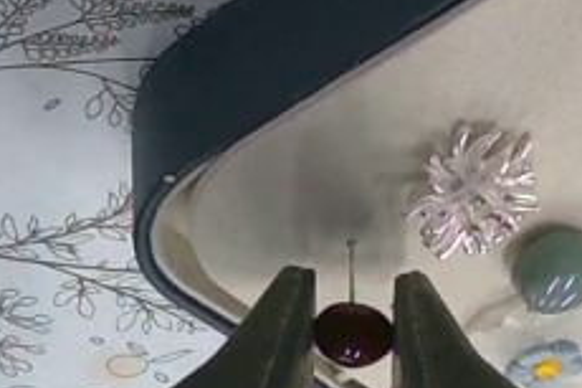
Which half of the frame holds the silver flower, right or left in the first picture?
right
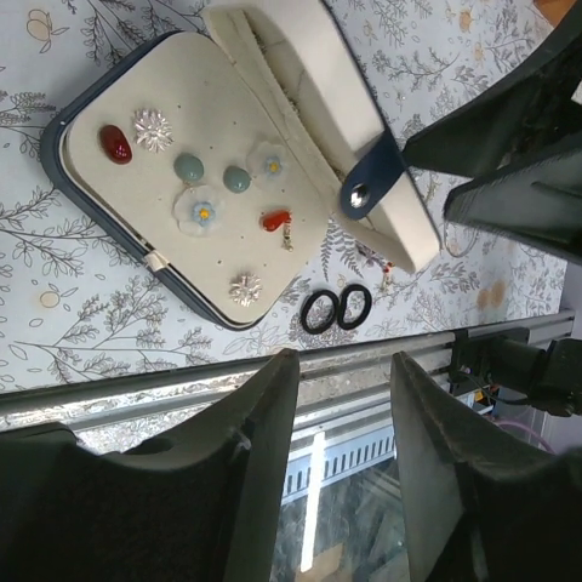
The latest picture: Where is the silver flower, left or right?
left
